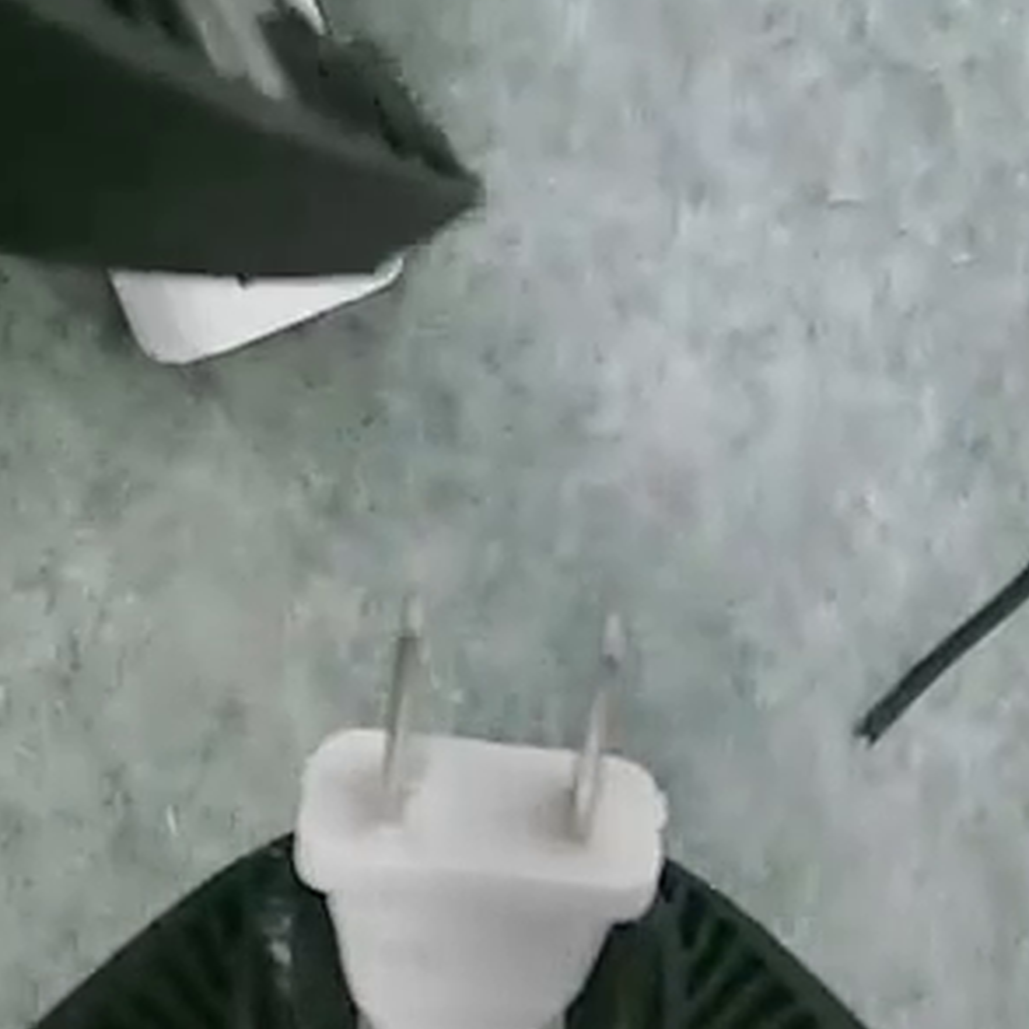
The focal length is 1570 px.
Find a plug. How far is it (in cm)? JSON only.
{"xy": [477, 827], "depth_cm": 10.7}
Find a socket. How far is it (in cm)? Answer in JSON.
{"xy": [267, 313], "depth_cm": 18.2}
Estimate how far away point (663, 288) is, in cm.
22.9
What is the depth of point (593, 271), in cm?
22.3
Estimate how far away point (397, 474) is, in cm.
21.3
